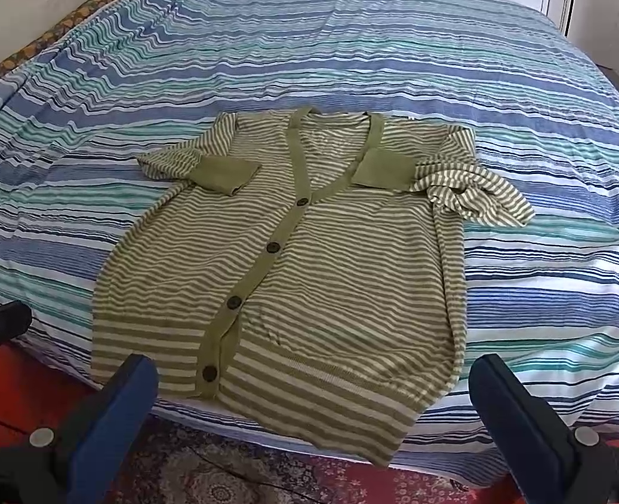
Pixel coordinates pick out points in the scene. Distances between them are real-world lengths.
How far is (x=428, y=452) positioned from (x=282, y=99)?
0.624 metres

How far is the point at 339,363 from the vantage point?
1.035ft

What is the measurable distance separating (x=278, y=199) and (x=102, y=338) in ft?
0.921

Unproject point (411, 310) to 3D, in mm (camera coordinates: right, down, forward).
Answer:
(98, 56, 343)

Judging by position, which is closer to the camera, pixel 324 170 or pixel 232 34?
pixel 324 170

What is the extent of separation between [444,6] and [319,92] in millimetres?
901

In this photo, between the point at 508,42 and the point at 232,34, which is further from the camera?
the point at 232,34

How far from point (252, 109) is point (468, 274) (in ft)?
1.606

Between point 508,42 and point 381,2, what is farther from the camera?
point 381,2

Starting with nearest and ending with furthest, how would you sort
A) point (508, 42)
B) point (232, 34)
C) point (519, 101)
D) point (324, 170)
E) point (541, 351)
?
point (541, 351)
point (324, 170)
point (519, 101)
point (508, 42)
point (232, 34)

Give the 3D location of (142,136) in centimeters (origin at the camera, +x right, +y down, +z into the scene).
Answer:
(-32.7, -22.5, 64.5)

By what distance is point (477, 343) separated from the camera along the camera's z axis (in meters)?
0.319

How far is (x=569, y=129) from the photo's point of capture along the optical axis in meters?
0.541

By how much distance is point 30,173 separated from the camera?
2.032 feet

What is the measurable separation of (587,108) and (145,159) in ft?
2.950

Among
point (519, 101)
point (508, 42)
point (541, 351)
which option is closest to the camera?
point (541, 351)

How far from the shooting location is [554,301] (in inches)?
13.04

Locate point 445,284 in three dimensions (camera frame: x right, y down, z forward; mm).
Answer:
(138, 33, 357)

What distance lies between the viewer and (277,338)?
1.123ft

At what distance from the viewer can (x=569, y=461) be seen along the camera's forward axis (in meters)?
0.063

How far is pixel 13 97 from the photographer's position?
0.691 meters

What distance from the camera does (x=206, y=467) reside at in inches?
26.17

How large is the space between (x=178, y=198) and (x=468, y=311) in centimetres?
40.7
